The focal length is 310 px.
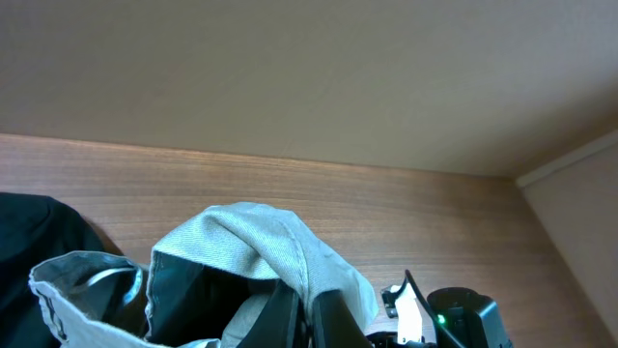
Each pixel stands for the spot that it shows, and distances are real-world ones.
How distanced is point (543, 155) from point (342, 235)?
25.38 inches

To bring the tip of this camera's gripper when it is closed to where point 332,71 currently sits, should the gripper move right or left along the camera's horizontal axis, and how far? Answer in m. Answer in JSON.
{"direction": "right", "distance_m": 0.035}

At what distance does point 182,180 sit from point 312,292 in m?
0.508

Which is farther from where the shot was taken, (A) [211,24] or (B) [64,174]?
(B) [64,174]

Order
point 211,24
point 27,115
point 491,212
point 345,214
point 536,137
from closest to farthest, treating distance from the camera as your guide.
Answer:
point 211,24 → point 27,115 → point 345,214 → point 536,137 → point 491,212

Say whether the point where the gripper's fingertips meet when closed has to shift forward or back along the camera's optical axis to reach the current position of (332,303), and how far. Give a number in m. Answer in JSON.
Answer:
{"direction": "back", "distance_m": 0.024}

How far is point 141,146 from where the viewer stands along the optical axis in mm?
543

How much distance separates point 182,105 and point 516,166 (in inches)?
34.48

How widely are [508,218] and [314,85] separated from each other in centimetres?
67.6

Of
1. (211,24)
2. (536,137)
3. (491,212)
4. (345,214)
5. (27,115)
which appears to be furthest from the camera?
(491,212)

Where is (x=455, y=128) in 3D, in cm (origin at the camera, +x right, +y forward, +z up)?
(30.8, 66.0, 9.8)

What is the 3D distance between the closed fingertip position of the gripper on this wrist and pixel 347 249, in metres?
0.506

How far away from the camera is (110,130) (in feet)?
1.639

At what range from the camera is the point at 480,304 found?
0.327m

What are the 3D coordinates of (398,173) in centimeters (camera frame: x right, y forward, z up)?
(21.5, 76.2, 0.3)

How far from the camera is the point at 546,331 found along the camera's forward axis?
65.9cm

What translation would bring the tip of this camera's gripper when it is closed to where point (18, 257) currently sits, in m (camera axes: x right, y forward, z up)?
(-0.292, 0.217, -0.050)

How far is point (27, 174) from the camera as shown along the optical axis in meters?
0.450

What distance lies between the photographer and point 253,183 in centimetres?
58.9

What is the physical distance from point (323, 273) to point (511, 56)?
0.571m

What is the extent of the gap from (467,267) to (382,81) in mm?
450

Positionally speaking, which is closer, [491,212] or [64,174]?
[64,174]

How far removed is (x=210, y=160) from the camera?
1.905 feet

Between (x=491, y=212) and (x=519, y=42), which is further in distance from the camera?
(x=491, y=212)

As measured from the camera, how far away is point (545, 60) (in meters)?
0.524

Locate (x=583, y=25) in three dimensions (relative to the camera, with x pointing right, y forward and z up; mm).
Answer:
(417, 472, 227)

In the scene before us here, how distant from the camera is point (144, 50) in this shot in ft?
1.279
